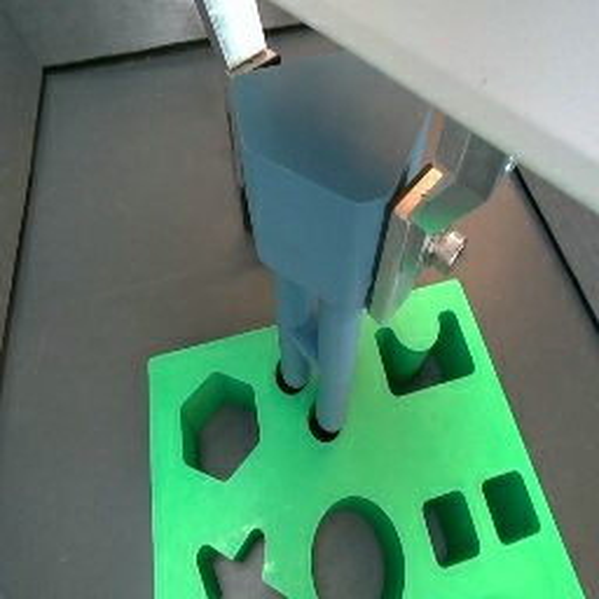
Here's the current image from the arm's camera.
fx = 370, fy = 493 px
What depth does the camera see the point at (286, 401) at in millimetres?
Close to 238 millimeters.

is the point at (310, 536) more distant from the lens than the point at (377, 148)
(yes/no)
Yes.

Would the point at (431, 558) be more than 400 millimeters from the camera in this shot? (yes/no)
No.

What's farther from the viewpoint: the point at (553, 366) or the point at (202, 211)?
The point at (202, 211) is the farther one.

